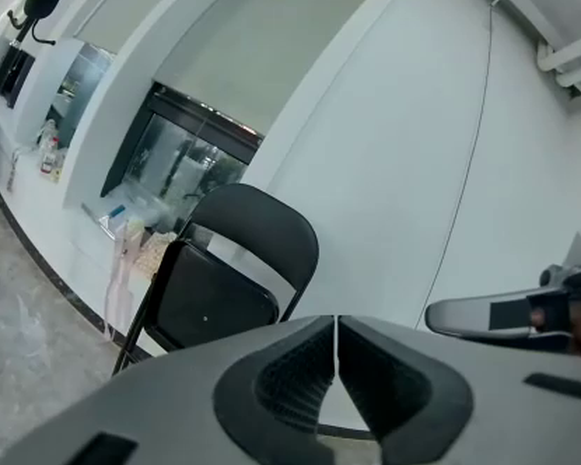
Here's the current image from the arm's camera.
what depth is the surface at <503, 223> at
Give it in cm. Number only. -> 68.2
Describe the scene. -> A tilted, wide-angle view shows a room with pale walls and a grey floor. A folding seat stands near a window ledge with assorted items on it. Dark gripper jaws fill the bottom of the view.
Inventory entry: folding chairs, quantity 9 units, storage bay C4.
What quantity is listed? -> 9 units
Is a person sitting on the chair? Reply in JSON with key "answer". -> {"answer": "no"}
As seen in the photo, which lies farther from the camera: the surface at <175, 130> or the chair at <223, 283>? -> surface at <175, 130>
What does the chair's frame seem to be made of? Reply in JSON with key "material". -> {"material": "metal"}
